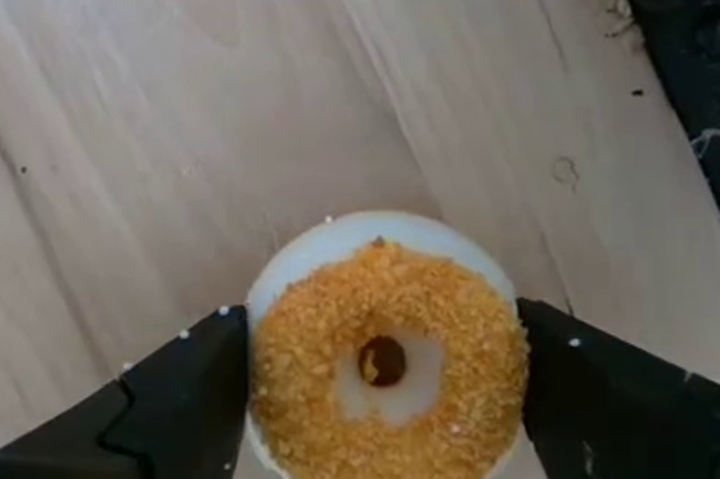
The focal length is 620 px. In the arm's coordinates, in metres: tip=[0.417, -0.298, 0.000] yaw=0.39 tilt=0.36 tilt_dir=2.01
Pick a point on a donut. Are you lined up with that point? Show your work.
Donut: pixel (391, 379)
Spot straight below the gripper: (374, 317)
Gap right in the picture ≈ 0.001 m
Gap up in the picture ≈ -0.006 m
Picture right, in the arm's axes = (cos(yaw), sin(yaw)) = (cos(0.39), sin(0.39)) = (0.925, 0.380)
Picture up, in the arm's axes = (-sin(yaw), cos(yaw)) = (-0.380, 0.925)
Move = gap right × picture right + gap up × picture up = 0.001 × (0.925, 0.380) + (-0.006) × (-0.380, 0.925) = (0.003, -0.005) m
Goal = tip + move = (0.417, -0.298) + (0.003, -0.005) = (0.420, -0.303) m
Length of the move = √(0.003² + (-0.005)²) = 0.006 m
Lined up (within 0.02 m)? 0.006 < 0.02, so yes
